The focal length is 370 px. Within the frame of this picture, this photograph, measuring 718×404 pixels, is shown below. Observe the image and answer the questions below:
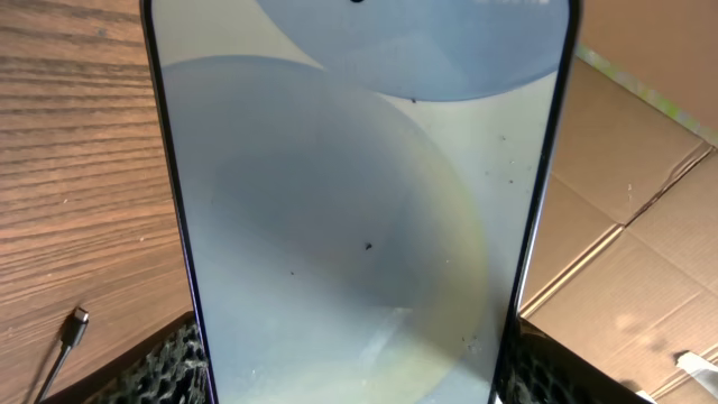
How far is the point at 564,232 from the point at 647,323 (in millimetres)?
256

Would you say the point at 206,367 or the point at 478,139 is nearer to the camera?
the point at 478,139

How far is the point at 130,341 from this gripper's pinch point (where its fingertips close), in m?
0.33

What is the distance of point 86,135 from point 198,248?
0.13 meters

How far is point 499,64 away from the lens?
6.3 cm

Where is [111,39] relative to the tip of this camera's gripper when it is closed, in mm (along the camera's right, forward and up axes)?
(-98, 48, 98)

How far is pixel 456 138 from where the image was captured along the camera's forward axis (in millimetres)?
67

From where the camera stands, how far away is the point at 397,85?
0.214ft

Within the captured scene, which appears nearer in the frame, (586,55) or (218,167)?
(218,167)

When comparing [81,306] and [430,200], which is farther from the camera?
[81,306]

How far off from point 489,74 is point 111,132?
17.7cm

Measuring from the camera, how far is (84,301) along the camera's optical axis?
0.792 ft

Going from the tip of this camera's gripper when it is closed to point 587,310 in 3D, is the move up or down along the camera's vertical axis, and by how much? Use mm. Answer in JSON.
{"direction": "down", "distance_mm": 210}

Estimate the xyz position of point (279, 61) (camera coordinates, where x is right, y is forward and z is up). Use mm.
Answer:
(-14, 65, 25)

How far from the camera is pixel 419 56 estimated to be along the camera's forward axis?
0.06 meters

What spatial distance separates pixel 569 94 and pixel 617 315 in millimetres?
495

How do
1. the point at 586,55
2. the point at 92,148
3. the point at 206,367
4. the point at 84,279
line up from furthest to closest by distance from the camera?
the point at 586,55 → the point at 84,279 → the point at 92,148 → the point at 206,367

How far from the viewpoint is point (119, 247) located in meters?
0.23

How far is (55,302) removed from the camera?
0.22 meters

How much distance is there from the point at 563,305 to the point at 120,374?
949mm

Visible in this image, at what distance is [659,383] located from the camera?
78.7cm

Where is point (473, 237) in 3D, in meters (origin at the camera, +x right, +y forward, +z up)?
(0.023, 0.074, -0.007)

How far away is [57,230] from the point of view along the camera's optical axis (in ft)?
0.61

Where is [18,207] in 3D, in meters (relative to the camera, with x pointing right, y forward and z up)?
(-0.151, 0.159, -0.002)

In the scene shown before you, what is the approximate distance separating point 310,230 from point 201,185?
0.02 metres

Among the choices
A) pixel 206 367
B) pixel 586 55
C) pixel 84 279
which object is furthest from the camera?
pixel 586 55

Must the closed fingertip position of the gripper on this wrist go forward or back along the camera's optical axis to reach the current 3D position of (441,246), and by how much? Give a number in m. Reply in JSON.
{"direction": "back", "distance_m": 0.021}
